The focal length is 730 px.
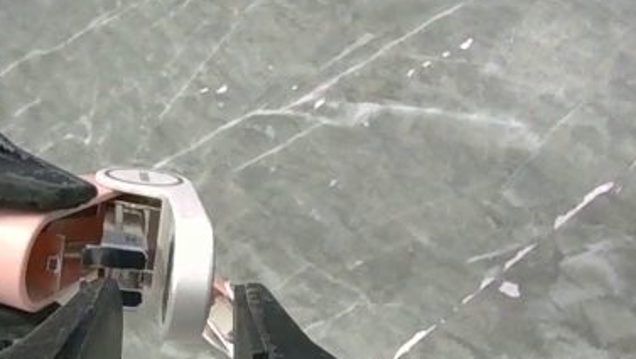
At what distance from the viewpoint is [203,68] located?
0.459m

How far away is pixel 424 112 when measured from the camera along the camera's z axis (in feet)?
1.280

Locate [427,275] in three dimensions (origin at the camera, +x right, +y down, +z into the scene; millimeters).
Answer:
(51, 46, 361)

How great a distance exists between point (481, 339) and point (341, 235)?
87mm

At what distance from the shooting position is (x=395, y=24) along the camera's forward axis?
41.4cm

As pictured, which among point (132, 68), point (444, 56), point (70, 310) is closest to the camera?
point (70, 310)

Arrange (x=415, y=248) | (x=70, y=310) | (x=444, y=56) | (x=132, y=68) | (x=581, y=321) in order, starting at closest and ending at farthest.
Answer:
1. (x=70, y=310)
2. (x=581, y=321)
3. (x=415, y=248)
4. (x=444, y=56)
5. (x=132, y=68)

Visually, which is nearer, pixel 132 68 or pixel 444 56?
pixel 444 56

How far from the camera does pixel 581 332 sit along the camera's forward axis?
32.8 cm

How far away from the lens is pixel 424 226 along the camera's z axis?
370 mm

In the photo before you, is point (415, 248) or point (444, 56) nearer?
point (415, 248)

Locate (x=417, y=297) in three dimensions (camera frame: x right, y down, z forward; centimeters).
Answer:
(4.6, 5.7, 35.9)

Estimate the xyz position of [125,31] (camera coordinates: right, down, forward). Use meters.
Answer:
(-0.134, -0.103, 0.498)

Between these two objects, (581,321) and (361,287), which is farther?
(361,287)

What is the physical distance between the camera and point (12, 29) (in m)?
0.551

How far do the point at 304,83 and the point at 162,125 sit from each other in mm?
98

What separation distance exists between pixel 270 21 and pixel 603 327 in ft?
0.819

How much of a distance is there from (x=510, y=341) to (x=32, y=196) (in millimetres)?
250

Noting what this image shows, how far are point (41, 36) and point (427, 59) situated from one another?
301mm

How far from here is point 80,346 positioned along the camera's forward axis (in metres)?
0.100

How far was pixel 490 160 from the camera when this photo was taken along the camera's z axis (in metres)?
0.368

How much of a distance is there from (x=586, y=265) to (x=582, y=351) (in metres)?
0.037

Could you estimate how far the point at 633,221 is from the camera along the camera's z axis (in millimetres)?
335
